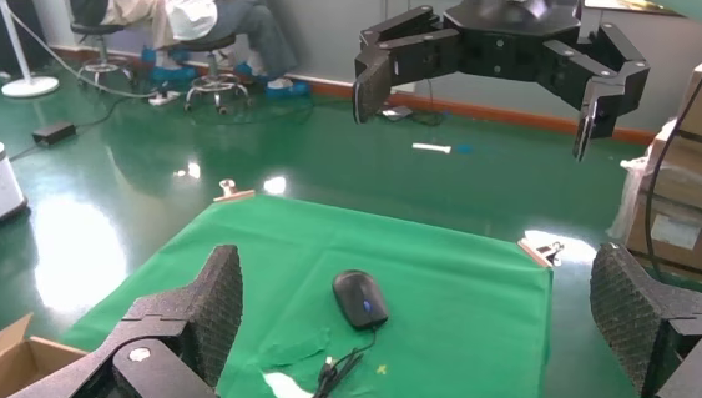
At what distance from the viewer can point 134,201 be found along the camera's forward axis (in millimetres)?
2202

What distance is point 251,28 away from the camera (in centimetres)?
314.2

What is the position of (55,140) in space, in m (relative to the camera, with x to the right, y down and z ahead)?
(-1.389, -0.272, 2.656)

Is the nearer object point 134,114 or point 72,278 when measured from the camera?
point 72,278

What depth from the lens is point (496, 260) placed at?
830 millimetres

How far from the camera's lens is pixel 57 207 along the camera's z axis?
2132mm

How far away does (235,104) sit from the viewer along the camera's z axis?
3.14 metres

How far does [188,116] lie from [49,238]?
3.911 feet

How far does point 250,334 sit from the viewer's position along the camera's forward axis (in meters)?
0.71

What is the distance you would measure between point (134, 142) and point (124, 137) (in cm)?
8.4

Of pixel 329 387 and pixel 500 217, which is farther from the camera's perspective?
pixel 500 217

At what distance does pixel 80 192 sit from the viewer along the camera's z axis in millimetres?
2240

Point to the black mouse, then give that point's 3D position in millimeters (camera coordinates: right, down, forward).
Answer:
(359, 298), at (12, 133, 716)

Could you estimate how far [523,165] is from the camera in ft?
8.42

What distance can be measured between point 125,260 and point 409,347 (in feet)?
4.76

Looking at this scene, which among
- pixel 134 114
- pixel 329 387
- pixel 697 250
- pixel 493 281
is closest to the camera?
pixel 329 387

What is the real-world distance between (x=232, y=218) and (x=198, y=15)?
2328mm

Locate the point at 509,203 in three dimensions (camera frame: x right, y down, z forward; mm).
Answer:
(674, 22, 2271)
